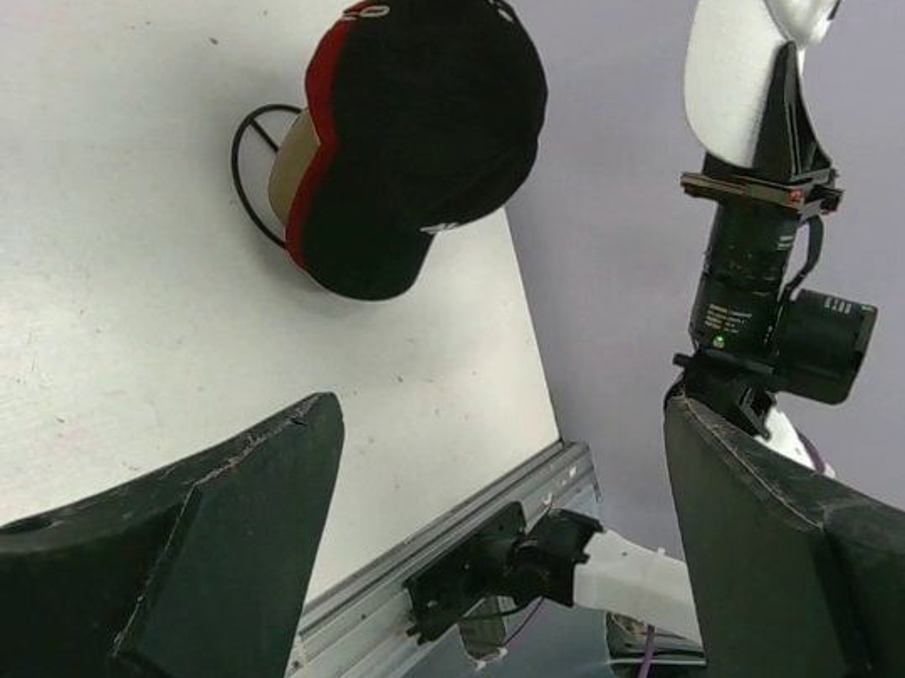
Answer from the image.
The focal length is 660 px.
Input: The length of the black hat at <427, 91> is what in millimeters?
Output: 252 mm
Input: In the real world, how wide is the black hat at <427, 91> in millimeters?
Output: 169 mm
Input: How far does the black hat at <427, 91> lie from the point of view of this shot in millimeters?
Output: 459 mm
